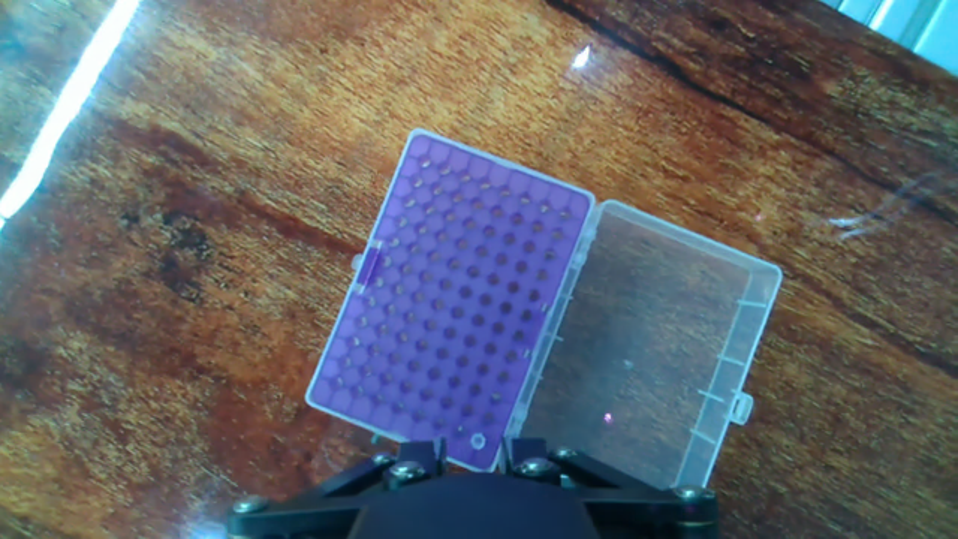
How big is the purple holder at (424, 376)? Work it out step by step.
Physical size ≈ 12.2 cm
Edge pixels: (401, 441), (509, 163)
Apparent size = √((509 - 401)² + (441 - 163)²) = 298 px
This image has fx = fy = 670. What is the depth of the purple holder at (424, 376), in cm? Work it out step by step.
Distance from the camera = focal length · physical size / apparent size = 670 · 12.2 / 298 = 27.4 cm
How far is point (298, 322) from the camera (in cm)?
32.3
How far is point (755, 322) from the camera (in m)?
0.31
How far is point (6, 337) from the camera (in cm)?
32.8
